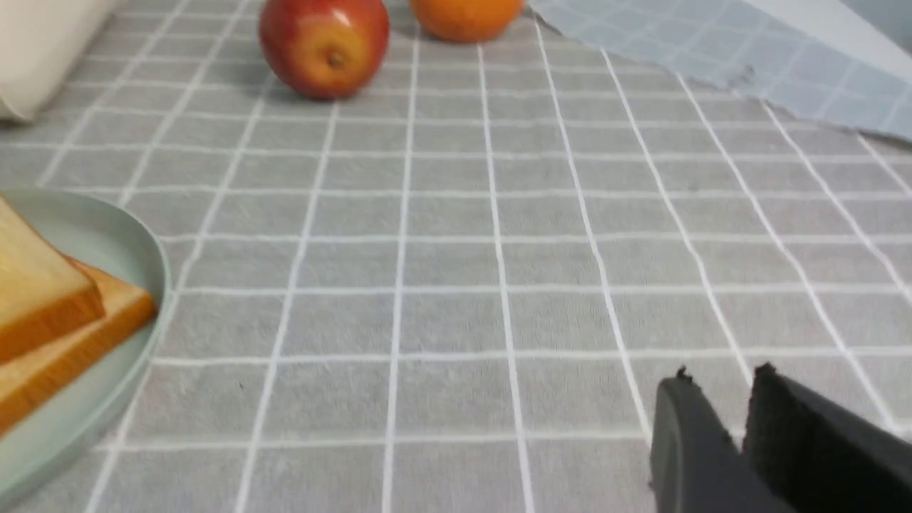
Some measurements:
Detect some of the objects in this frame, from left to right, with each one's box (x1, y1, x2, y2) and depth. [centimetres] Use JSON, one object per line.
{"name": "light green plate", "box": [0, 190, 170, 511], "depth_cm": 29.7}
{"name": "bread slice", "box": [0, 260, 156, 437], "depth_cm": 22.6}
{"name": "bread slice", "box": [0, 197, 104, 364], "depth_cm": 22.8}
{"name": "white container", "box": [0, 0, 120, 123], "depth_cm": 36.1}
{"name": "red apple", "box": [259, 0, 390, 100], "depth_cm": 38.1}
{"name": "light blue cloth", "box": [530, 0, 912, 140], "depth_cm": 50.4}

